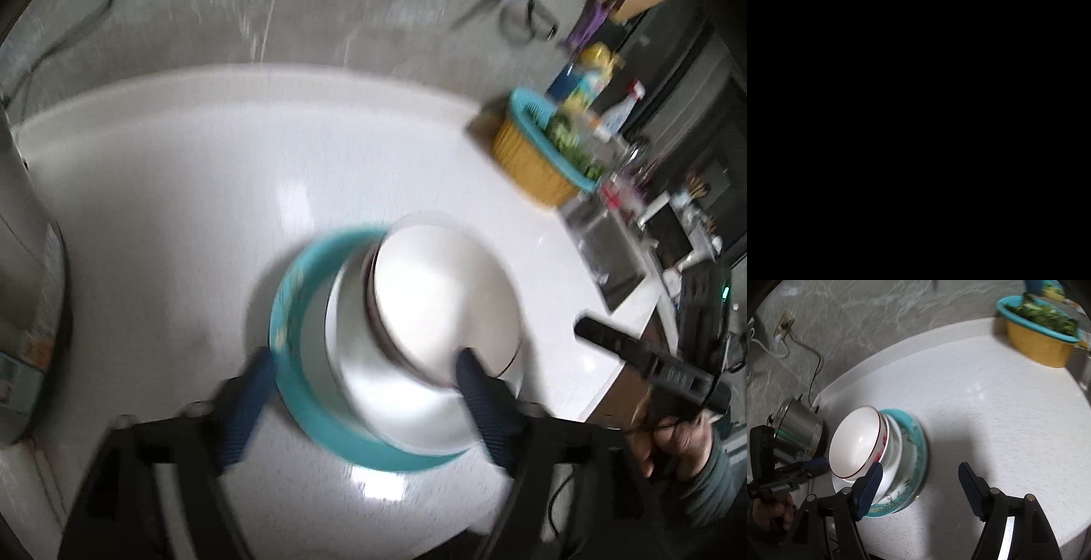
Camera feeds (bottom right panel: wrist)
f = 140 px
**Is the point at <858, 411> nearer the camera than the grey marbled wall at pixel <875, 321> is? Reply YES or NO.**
YES.

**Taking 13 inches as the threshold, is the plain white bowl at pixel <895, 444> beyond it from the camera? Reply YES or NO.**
NO.

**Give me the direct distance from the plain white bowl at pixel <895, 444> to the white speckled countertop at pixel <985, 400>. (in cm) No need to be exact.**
18 centimeters.

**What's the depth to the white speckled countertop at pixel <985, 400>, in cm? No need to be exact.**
23 centimeters.

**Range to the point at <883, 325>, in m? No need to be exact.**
0.34 meters.

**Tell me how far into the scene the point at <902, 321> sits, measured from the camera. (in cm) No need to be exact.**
33 centimeters.

